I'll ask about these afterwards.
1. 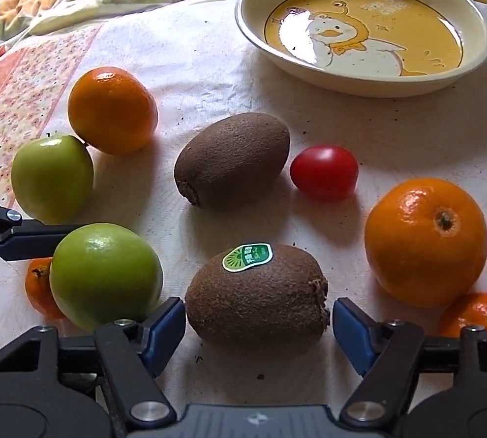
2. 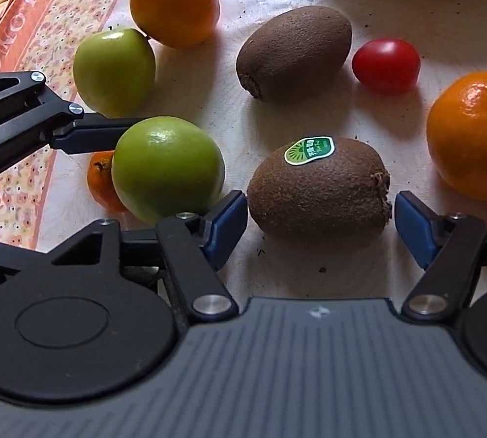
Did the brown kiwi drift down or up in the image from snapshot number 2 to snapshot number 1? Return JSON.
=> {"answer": "down"}
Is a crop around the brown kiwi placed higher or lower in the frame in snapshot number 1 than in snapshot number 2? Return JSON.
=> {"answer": "lower"}
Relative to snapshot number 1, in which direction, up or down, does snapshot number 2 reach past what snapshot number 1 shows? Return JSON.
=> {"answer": "down"}
